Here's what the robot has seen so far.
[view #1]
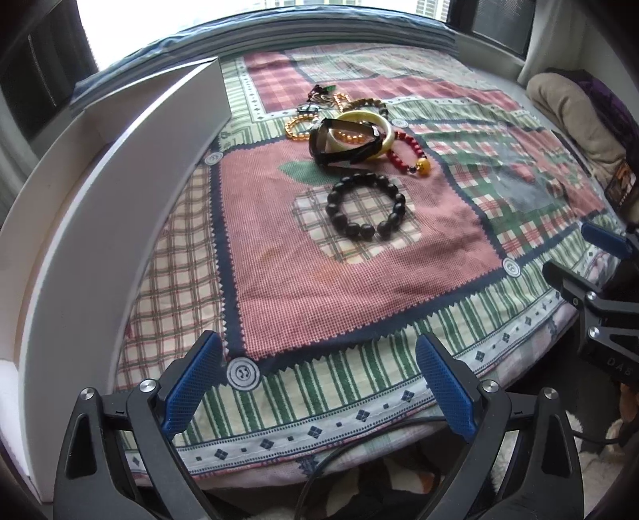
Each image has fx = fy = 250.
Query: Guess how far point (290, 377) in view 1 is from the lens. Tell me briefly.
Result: Roughly 0.148 meters.
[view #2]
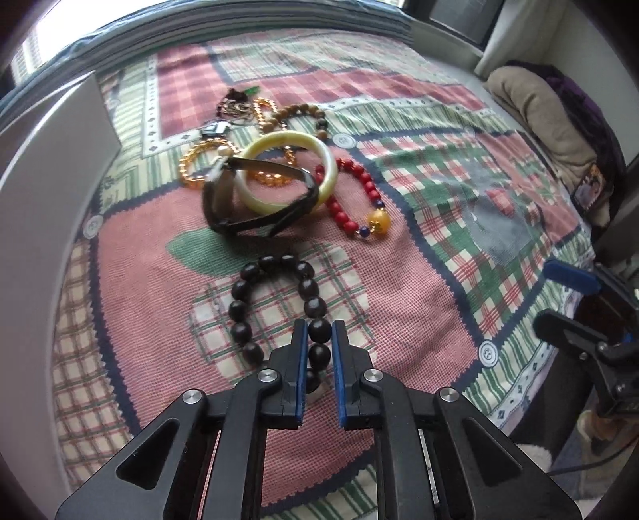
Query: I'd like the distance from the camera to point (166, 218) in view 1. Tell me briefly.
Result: Roughly 0.212 meters.
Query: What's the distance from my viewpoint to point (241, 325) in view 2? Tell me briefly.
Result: Maybe 0.134 meters.
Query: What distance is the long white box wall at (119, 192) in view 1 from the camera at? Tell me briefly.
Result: Looks like 0.142 meters.
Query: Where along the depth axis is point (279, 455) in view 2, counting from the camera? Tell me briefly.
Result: About 0.105 meters from the camera.
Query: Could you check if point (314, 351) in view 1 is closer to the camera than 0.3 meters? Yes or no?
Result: Yes.
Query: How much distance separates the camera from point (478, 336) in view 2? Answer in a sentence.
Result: It's roughly 0.161 meters from the lens.
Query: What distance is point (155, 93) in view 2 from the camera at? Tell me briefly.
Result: Approximately 0.225 meters.
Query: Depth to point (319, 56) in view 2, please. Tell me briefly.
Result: Estimated at 0.320 meters.
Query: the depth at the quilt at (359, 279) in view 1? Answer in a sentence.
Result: It's roughly 0.177 meters from the lens.
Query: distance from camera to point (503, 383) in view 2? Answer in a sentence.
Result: That's 0.144 meters.
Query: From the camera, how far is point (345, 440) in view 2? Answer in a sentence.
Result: The camera is 0.114 meters from point (345, 440) in view 2.
